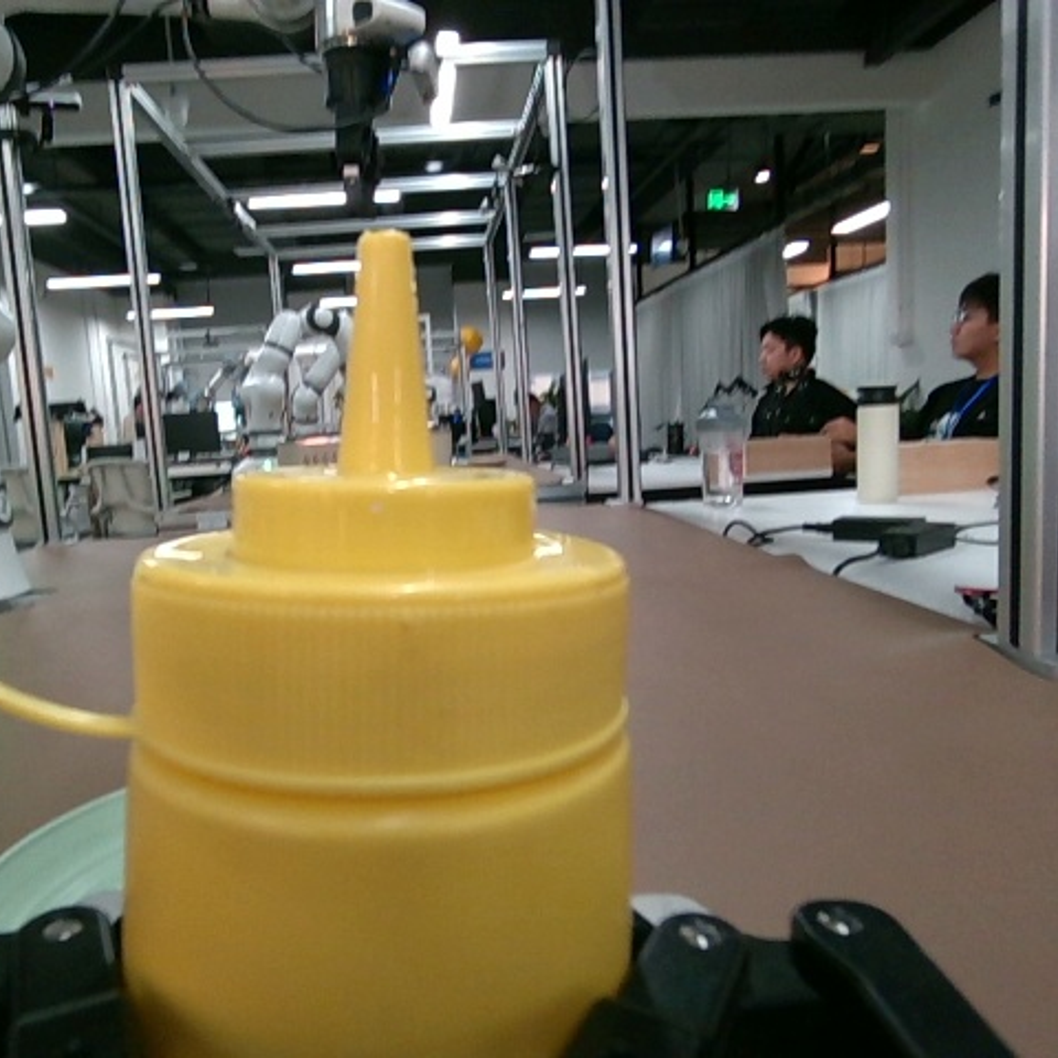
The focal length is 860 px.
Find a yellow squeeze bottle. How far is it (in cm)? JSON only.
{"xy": [380, 843], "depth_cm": 8.2}
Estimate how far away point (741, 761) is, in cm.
43.8
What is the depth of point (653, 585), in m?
0.902
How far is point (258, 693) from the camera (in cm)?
8.1
